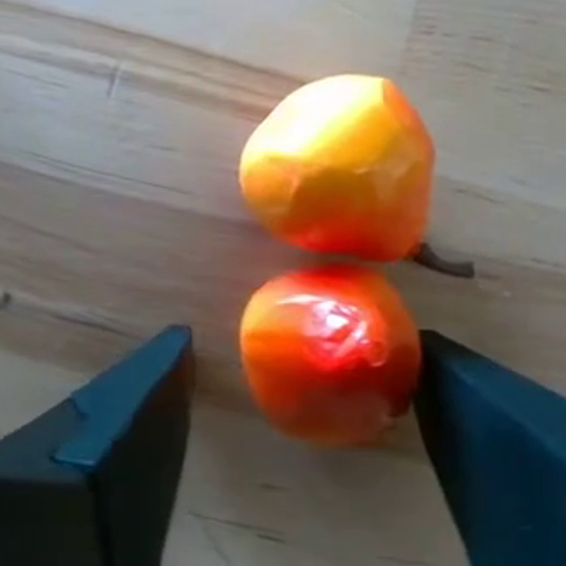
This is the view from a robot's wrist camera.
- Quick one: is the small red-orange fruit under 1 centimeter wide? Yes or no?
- No
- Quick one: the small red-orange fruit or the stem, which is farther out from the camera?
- the stem
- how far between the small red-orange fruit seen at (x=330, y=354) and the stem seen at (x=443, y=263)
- They're about 4.0 centimeters apart.
